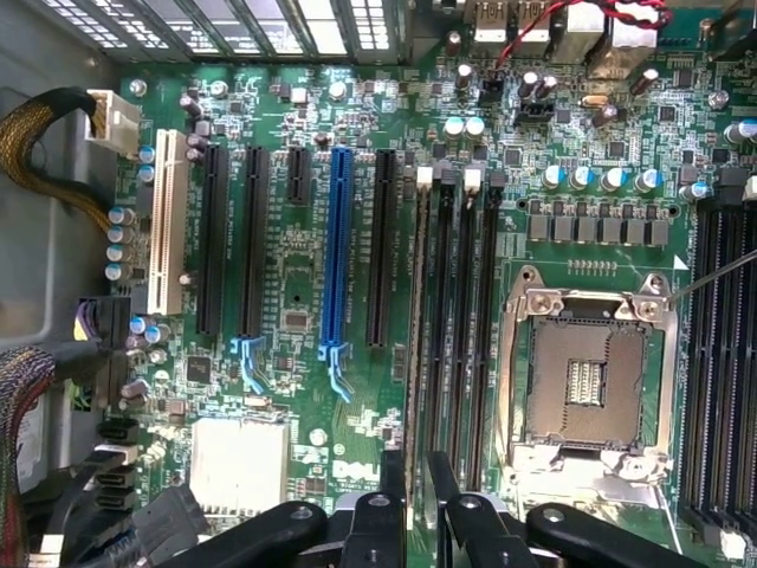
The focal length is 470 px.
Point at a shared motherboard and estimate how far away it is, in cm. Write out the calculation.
Location: (427, 257)
Edge pixels: (114, 288), (748, 288)
Apparent span = 748 - 114 = 634 px
Real span ~ 29.7 cm
Depth = focal length * real span / apparent span = 470 * 29.7 / 634 = 22.0 cm
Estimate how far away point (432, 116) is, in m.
0.218
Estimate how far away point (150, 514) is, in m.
0.178
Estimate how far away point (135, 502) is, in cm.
23.3
